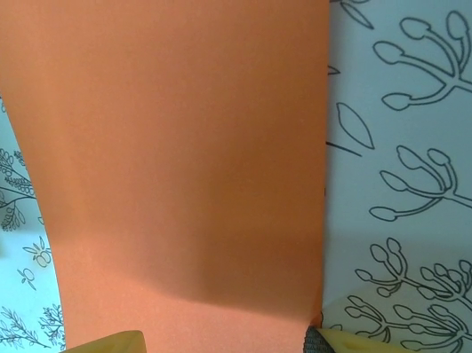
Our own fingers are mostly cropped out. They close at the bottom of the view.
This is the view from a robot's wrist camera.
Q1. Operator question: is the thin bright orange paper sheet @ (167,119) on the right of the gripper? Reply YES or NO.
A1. NO

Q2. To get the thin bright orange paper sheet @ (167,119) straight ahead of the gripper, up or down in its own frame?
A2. up

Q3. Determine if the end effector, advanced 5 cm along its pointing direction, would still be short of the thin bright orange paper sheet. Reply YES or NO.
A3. NO

